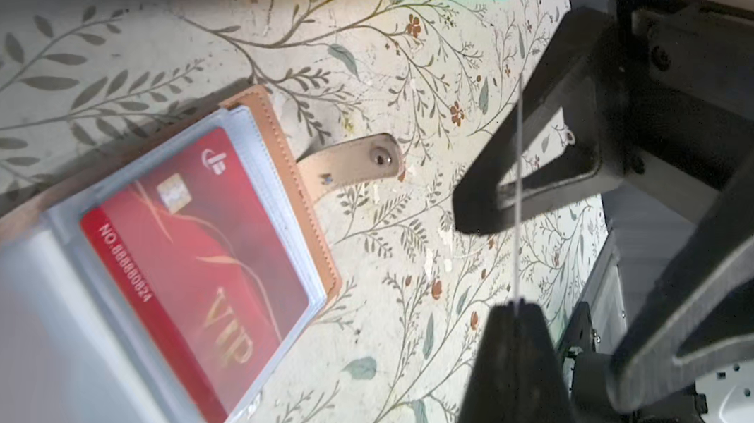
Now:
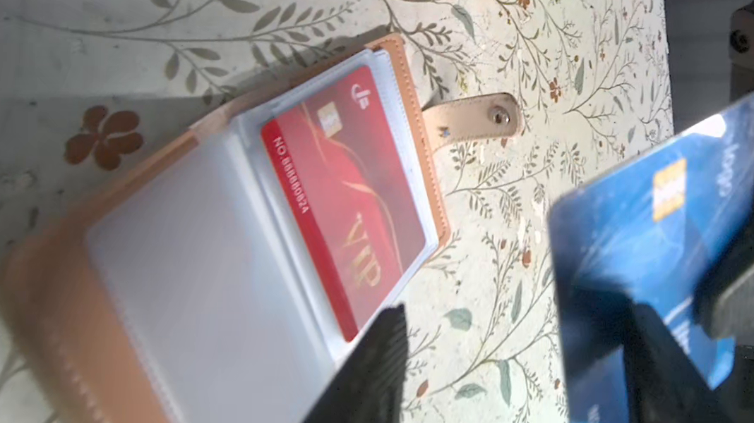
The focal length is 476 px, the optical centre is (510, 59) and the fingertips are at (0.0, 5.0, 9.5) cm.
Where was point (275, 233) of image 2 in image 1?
[110, 330]
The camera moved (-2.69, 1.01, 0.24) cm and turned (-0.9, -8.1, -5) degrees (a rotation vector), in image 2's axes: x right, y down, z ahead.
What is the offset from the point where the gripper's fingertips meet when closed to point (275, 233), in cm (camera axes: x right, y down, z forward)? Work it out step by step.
Same point in image 1: (110, 330)
Lens distortion: small
With the camera's turn undone = (110, 330) rotated by (0.9, 8.1, 5) degrees = (197, 265)
Disparity in x = 197 - 275 = -78 px
Pixels from centre = 197 - 510 = -313 px
Depth = (focal length * move right - pixels from centre * move ahead) / disparity = (476 * (-2.69) - (-313) * 0.24) / (-78) = (-1280.44 - (-75.12)) / (-78) = -1205.32 / (-78) = 15.5 cm
Right of the camera ≈ -7.6 cm
Down from the camera ≈ 5.3 cm
From the fingertips = (right, down, depth) - fingertips = (-7.6, 5.3, 15.5) - (0.0, 5.0, 9.5) = (-7.6, 0.3, 6.0) cm
Would closing now pinch that exact spot? no
